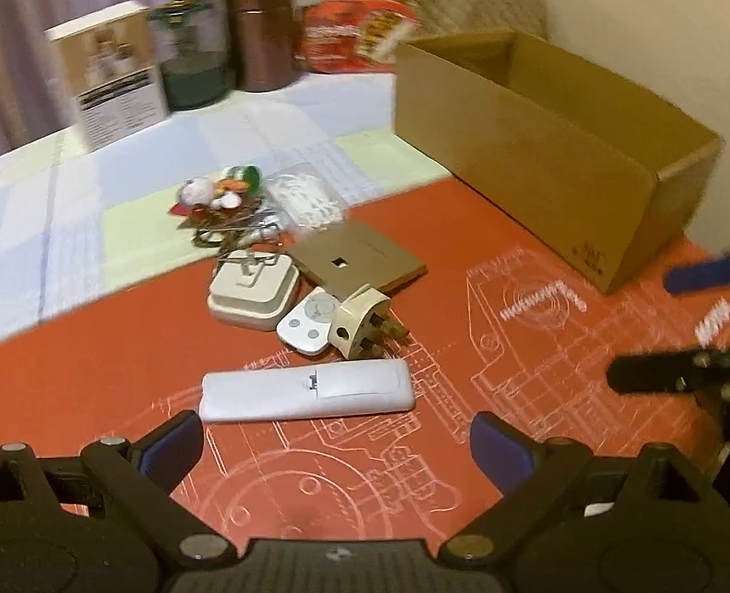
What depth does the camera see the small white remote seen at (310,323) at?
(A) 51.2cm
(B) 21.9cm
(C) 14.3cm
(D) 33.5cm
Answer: (D)
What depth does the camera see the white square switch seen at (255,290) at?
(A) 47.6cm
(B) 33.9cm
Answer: (B)
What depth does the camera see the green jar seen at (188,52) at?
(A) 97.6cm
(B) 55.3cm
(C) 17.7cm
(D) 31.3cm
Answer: (B)
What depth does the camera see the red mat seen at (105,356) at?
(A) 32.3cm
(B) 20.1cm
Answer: (A)
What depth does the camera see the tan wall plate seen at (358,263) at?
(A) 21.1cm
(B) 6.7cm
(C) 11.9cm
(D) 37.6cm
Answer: (D)
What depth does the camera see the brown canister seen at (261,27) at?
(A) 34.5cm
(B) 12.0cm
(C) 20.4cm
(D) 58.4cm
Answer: (D)
